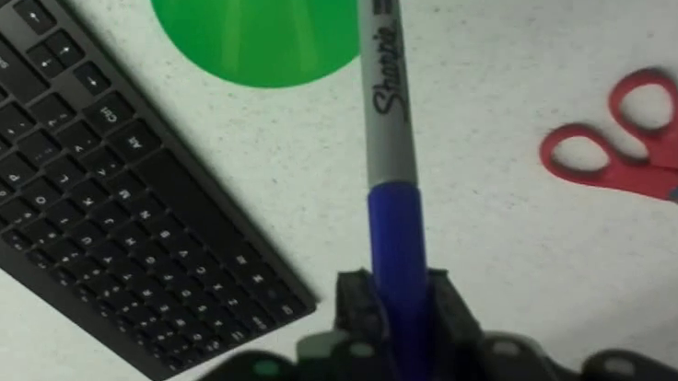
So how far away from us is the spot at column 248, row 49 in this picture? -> The spot at column 248, row 49 sits about 23.4 centimeters away.
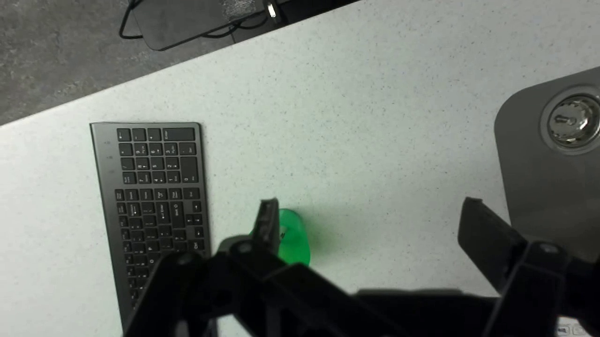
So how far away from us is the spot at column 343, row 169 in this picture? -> The spot at column 343, row 169 sits about 44.1 centimeters away.
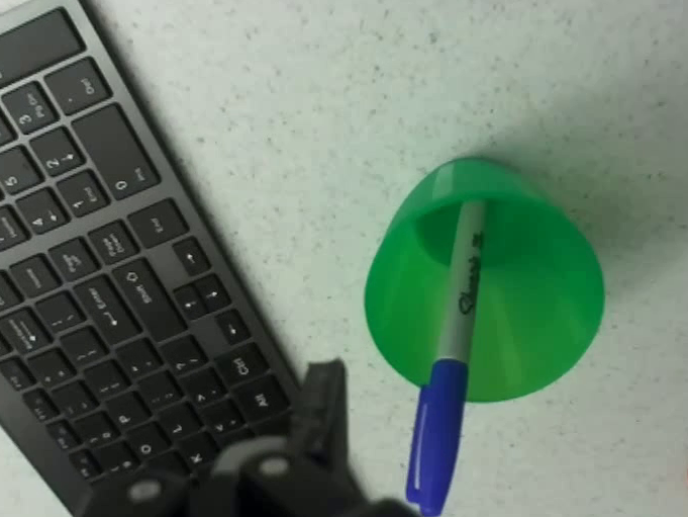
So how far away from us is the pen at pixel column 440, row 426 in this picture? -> The pen at pixel column 440, row 426 sits about 22.8 centimeters away.
